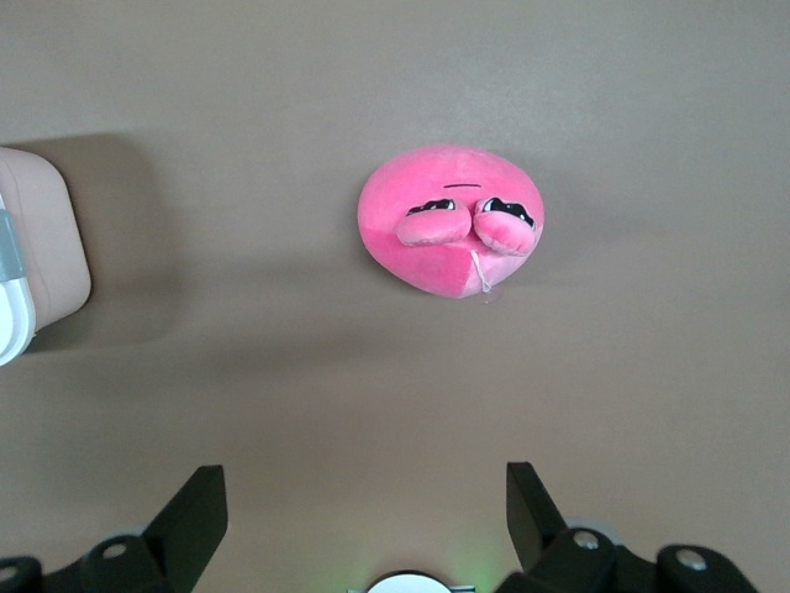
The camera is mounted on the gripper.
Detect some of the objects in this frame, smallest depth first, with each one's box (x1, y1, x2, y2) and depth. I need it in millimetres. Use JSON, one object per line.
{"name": "pink plush toy", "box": [358, 146, 544, 298], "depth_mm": 377}
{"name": "white plastic container", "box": [0, 147, 90, 366], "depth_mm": 489}

